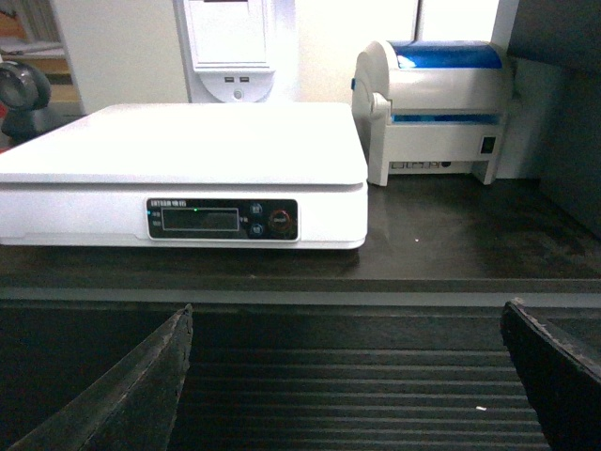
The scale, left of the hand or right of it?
The scale? left.
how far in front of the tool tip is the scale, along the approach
Roughly 23.0 cm.
